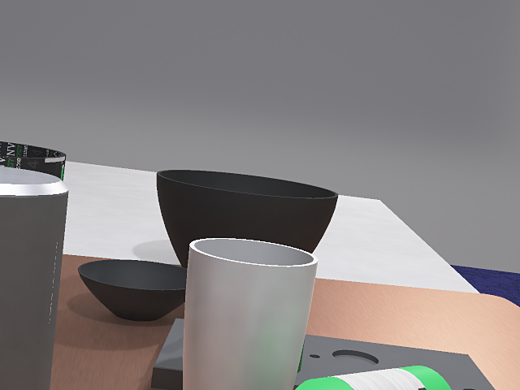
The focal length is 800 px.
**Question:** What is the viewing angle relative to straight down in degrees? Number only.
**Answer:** 83

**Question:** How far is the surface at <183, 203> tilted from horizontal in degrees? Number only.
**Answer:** 77

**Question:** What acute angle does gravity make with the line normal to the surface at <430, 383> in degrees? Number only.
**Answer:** 26

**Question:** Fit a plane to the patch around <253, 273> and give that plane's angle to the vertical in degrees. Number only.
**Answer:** 1

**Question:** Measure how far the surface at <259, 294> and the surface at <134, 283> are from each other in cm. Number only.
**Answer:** 25.3

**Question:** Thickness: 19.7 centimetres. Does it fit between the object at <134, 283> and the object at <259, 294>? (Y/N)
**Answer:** N.

